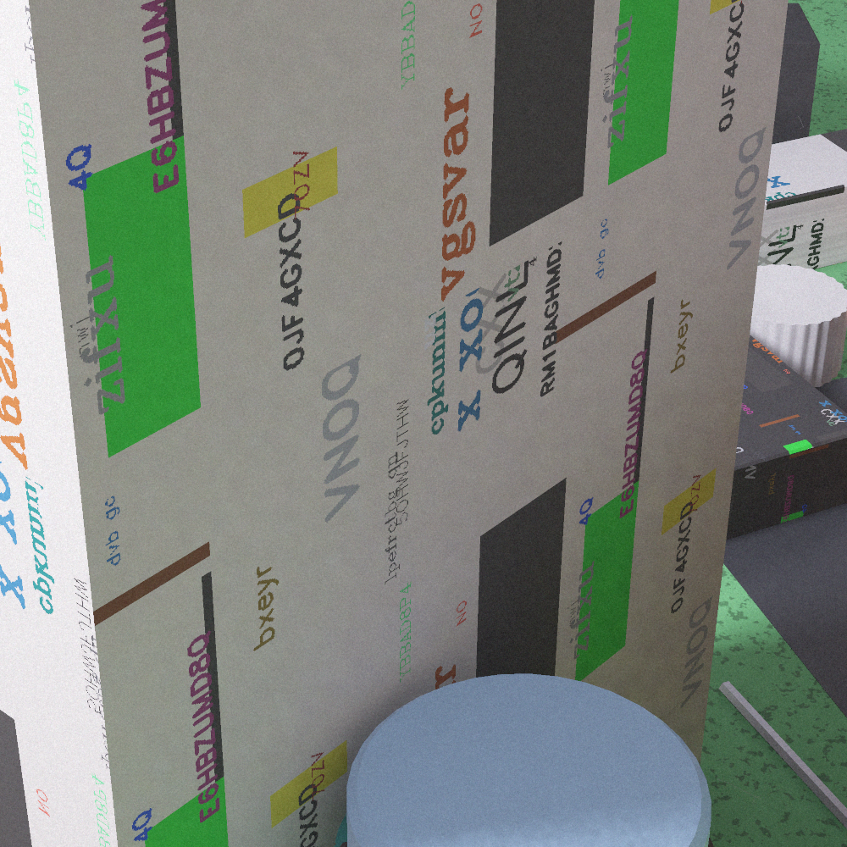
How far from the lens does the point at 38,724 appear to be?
352 millimetres

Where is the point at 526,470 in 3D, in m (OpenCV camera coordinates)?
(0.021, 0.010, 0.409)

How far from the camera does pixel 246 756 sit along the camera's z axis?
0.370m

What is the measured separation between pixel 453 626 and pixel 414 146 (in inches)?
4.51

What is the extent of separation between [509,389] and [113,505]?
0.104m

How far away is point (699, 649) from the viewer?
51.0 cm

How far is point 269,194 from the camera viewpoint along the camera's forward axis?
1.037 feet

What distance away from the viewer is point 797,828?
1.711 ft

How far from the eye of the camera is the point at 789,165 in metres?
0.776

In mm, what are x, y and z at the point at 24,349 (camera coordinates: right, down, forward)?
(-61, -11, 302)

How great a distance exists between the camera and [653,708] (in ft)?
1.647

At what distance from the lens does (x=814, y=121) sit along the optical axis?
89.6cm

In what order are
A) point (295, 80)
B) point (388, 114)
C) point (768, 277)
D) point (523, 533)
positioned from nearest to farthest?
1. point (295, 80)
2. point (388, 114)
3. point (523, 533)
4. point (768, 277)

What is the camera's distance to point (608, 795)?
1.228 ft

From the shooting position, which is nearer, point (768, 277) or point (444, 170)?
point (444, 170)

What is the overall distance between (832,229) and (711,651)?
0.301m

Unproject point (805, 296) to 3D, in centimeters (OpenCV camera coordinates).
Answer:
(13.6, -4.5, 70.5)

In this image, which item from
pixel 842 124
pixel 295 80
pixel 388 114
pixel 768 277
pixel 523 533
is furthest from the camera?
pixel 842 124

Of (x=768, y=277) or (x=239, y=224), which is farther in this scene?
(x=768, y=277)

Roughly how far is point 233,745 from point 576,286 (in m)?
0.114

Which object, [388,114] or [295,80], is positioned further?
[388,114]

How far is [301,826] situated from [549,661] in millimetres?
80

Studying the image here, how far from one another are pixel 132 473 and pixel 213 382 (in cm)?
2.0
